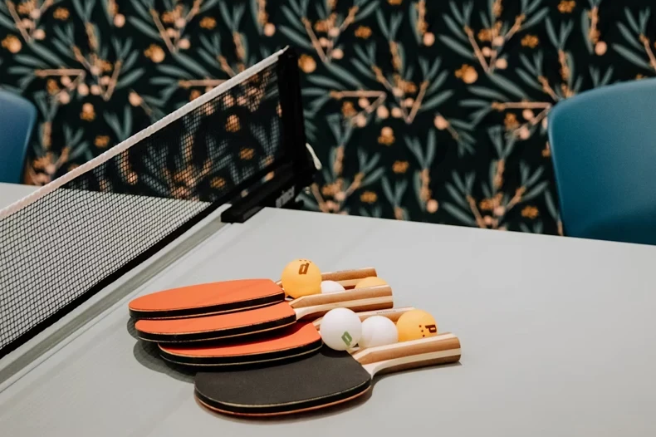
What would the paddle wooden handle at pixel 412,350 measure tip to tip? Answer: roughly 10.2 centimetres
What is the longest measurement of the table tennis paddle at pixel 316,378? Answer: roughly 24.1 centimetres
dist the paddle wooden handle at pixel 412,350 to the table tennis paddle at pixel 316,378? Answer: roughly 10.1 centimetres
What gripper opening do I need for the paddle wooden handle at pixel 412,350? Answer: roughly 2.5 centimetres
